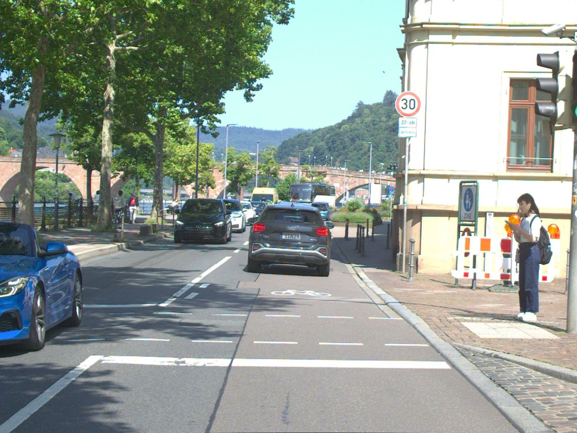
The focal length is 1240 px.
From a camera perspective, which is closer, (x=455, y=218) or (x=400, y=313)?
(x=400, y=313)

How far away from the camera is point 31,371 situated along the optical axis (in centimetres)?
1097

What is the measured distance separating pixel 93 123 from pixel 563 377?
5585cm

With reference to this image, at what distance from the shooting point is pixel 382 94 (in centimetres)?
2832

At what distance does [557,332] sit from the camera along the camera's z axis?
1468 cm

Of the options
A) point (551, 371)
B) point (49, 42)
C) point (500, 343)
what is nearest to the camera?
point (551, 371)

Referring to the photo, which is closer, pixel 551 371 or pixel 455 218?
pixel 551 371

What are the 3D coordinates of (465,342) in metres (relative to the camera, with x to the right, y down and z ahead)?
(1.96, 1.38, 13.63)

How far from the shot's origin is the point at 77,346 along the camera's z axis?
1283 cm

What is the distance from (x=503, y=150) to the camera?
28.1m

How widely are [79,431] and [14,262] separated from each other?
482cm

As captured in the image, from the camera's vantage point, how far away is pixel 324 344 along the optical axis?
1340cm

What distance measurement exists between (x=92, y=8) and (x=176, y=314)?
2078 cm

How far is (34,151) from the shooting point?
35330 mm

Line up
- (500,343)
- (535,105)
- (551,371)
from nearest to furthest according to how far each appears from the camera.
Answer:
(551,371), (500,343), (535,105)

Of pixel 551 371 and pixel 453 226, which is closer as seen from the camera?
pixel 551 371

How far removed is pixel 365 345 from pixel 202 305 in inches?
202

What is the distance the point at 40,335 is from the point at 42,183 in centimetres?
2369

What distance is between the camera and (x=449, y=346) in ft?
43.3

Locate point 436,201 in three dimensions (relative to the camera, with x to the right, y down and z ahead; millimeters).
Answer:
(3409, -329, 28313)

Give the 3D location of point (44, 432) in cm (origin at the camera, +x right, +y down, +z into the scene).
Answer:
(-160, 140, 811)

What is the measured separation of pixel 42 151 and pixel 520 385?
26.7m

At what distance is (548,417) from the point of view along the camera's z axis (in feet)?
28.5
